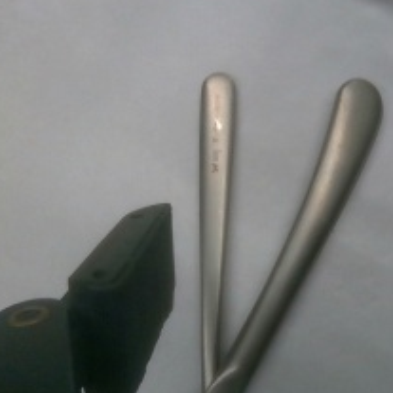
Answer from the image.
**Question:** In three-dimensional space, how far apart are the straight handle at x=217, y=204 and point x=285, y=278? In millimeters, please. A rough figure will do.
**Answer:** 36 mm

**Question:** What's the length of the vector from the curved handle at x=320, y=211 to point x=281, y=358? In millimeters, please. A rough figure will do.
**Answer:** 52 mm

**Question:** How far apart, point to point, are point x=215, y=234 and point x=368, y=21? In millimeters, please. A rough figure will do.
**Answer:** 98 mm

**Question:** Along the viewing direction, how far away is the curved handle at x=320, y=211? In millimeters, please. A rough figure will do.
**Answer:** 141 mm

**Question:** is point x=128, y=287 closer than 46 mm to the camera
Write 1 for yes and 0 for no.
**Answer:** 0

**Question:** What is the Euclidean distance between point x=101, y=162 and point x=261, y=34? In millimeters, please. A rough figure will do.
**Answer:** 78 mm

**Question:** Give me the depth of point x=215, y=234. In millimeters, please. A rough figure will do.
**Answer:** 150 mm

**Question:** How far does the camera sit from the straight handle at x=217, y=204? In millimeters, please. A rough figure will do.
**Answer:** 151 mm

